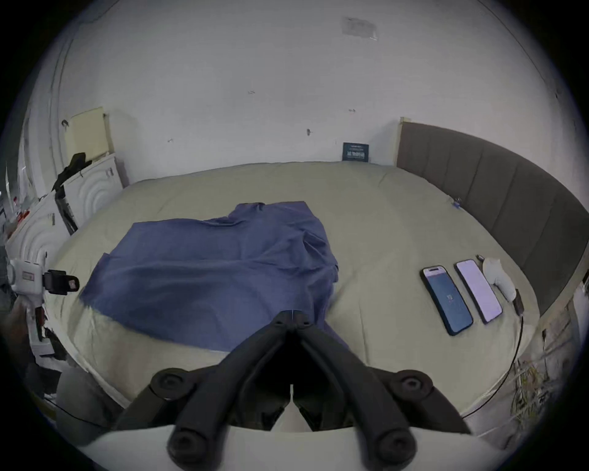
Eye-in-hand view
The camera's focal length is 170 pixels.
Which one is more distant from the lens: the spot at pixel column 370, row 231 or the spot at pixel column 229, row 268? -> the spot at pixel column 370, row 231
What's nearer the camera in this picture, the sheet near column 382, row 222 or the spot at pixel column 383, row 348? -> the spot at pixel column 383, row 348
Which is the far one, the spot at pixel column 226, row 116 or the spot at pixel column 376, row 182? -> the spot at pixel column 226, row 116
Estimate the distance between the camera and the spot at pixel column 440, row 279. No need to be exact. -> 26 centimeters
What's the distance from my viewpoint to the spot at pixel column 269, row 273? No need to be exact. -> 27 centimeters
Quick check: how far is the spot at pixel column 370, row 231 from the sheet near column 382, row 222? No need to be exact. -> 6 centimeters
Please determine how far apart the spot at pixel column 440, row 279 and the spot at pixel column 229, row 268 are. No need to be exact. -> 40 centimeters
